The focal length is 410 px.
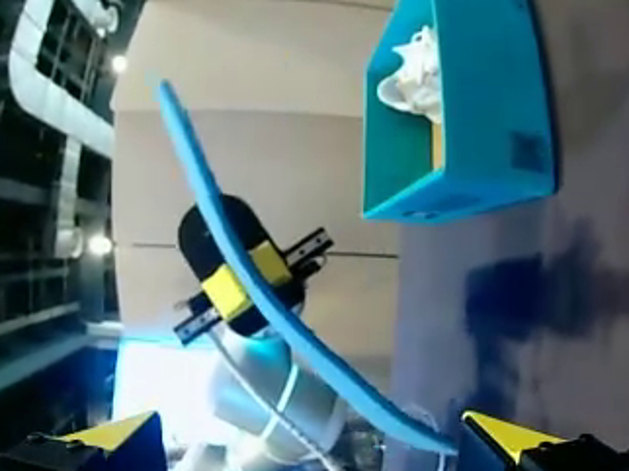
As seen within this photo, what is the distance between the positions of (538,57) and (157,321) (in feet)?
6.777

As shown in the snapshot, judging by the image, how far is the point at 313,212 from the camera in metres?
1.972

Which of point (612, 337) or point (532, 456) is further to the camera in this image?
point (612, 337)

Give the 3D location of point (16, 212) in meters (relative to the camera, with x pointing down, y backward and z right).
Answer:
(-0.398, -4.412, -3.933)

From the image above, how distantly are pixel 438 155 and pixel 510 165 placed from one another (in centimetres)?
35.5

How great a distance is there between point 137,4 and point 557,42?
6.260 meters

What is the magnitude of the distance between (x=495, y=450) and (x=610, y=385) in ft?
1.001

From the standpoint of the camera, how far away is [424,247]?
31.44 inches

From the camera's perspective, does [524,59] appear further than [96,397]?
No

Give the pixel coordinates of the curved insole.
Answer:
(270, 313)

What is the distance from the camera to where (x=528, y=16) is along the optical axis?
1.352 ft

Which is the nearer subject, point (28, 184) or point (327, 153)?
point (327, 153)

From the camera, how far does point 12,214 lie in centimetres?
435.0

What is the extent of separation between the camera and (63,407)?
4884 millimetres

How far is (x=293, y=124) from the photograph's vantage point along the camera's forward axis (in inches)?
72.85

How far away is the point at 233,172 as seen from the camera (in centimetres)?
189.2

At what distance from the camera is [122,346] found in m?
1.819

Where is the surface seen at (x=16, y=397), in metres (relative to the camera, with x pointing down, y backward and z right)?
(1.945, -3.869, -3.760)
